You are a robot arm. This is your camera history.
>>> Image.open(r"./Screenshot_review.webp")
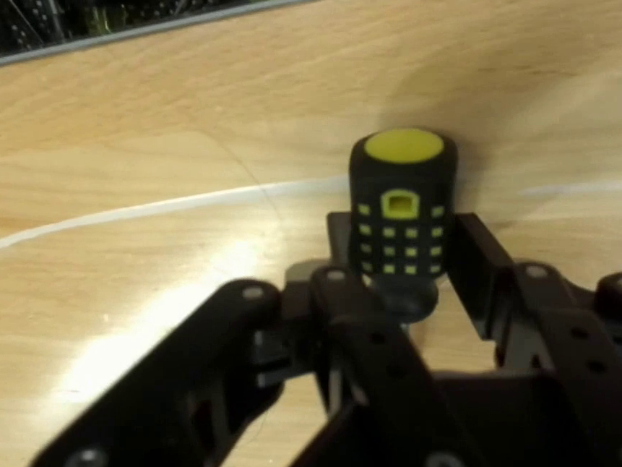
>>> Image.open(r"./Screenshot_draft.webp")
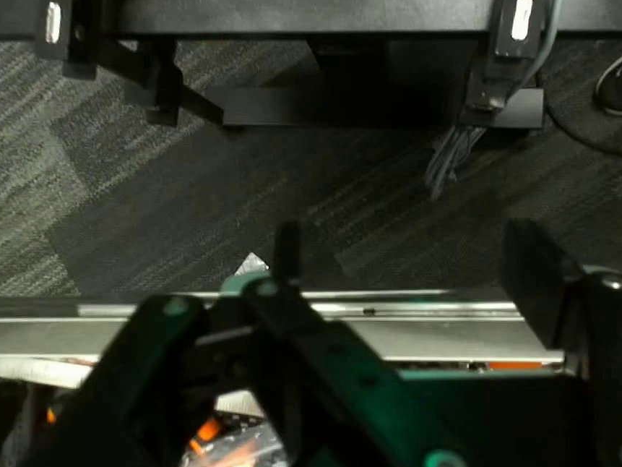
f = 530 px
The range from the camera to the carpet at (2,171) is 1215 millimetres.
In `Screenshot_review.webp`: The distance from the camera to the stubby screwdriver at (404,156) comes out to 155 millimetres.
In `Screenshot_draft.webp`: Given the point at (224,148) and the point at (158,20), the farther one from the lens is the point at (224,148).
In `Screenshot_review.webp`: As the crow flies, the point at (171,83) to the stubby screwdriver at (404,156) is 83 millimetres.
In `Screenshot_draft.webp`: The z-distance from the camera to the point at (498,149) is 1010 millimetres.
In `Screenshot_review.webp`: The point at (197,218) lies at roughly 203 millimetres from the camera.
